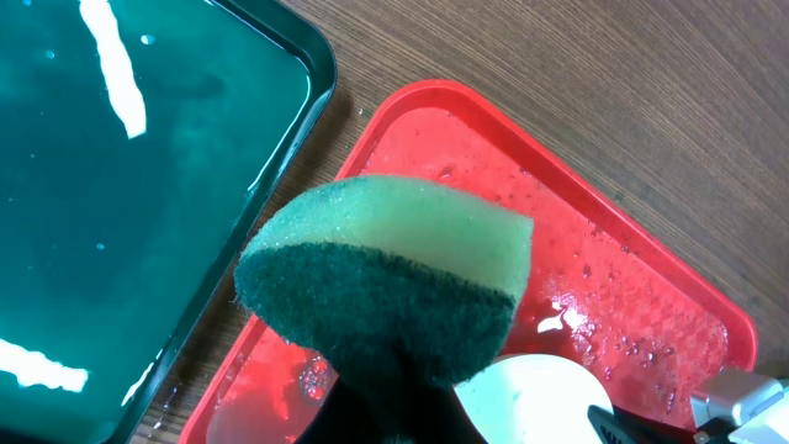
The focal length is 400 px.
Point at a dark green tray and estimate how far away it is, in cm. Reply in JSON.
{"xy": [86, 178], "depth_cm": 20.6}
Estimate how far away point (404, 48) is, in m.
0.248
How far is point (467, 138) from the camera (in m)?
0.263
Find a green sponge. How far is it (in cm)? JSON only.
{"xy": [382, 271], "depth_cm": 7.0}
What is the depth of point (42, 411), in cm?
21.5
